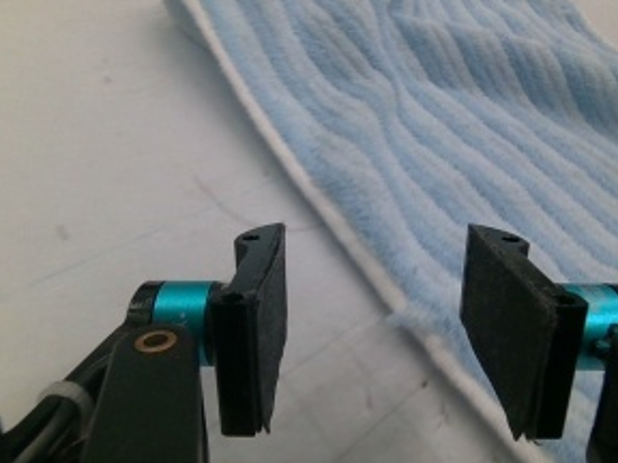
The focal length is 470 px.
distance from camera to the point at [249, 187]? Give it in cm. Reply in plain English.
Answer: From the viewpoint of this photo, the point at [249, 187] is 15.5 centimeters away.
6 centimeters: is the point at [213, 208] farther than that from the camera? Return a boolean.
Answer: True
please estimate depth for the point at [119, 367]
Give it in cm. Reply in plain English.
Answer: Looking through the camera, the point at [119, 367] is about 6.3 centimeters away.
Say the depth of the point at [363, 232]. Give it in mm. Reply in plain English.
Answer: The camera is separated from the point at [363, 232] by 137 millimeters.
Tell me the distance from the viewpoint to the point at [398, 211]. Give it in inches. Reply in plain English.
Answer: The z-distance from the camera to the point at [398, 211] is 5.7 inches.
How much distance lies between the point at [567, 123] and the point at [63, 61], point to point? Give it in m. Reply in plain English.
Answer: The distance from the point at [567, 123] to the point at [63, 61] is 0.204 meters.
